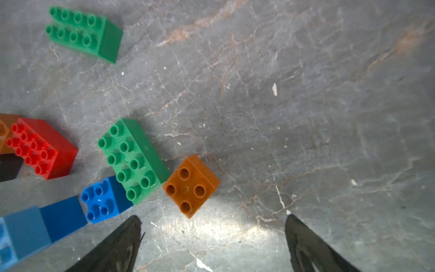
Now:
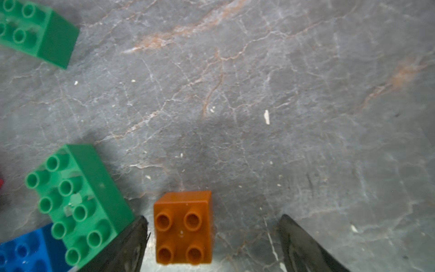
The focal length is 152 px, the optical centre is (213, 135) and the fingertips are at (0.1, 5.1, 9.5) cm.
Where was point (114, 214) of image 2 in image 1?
[156, 168]
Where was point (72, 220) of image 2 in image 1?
[129, 170]
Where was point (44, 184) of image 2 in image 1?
[109, 146]
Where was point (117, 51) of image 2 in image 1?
[152, 45]
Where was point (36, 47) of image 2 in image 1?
[97, 48]
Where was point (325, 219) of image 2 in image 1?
[327, 174]
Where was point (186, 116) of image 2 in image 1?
[207, 93]
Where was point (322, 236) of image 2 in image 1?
[324, 188]
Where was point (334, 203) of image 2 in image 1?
[335, 160]
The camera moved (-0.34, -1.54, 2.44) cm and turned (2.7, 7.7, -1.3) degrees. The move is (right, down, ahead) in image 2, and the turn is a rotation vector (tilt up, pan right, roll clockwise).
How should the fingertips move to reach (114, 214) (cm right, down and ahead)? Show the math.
Same point in image 1: (156, 168)
Lens distortion: small
Corrected for the turn = (156, 168) rotated by (-2.7, -7.7, 1.3) degrees = (130, 176)
Disparity in y = 176 - 214 = -38 px
Pixels from centre = 176 - 135 = 41 px
Depth = (focal length * move down - pixels from centre * move ahead) / disparity = (152 * (-1.54) - 41 * 2.44) / (-38) = (-234.08 - 100.04) / (-38) = -334.12 / (-38) = 8.8 cm
Right of the camera ≈ -5.7 cm
Down from the camera ≈ 4.2 cm
Offset = (right, down, depth) - fingertips = (-5.7, 4.2, 8.8) - (0.1, 5.1, 9.5) = (-5.8, -0.9, -0.7) cm
Would closing now pinch that exact spot? no
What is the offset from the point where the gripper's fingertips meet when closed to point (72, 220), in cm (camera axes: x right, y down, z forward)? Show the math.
Same point in image 1: (129, 170)
Lens distortion: small
Corrected for the turn = (129, 170) rotated by (-2.7, -7.7, 1.3) degrees = (98, 179)
Disparity in y = 179 - 220 = -41 px
Pixels from centre = 179 - 135 = 44 px
Depth = (focal length * move down - pixels from centre * move ahead) / disparity = (152 * (-1.54) - 44 * 2.44) / (-41) = (-234.08 - 107.36) / (-41) = -341.44 / (-41) = 8.3 cm
Right of the camera ≈ -7.7 cm
Down from the camera ≈ 4.3 cm
Offset = (right, down, depth) - fingertips = (-7.7, 4.3, 8.3) - (0.1, 5.1, 9.5) = (-7.8, -0.8, -1.2) cm
Would closing now pinch that exact spot? no
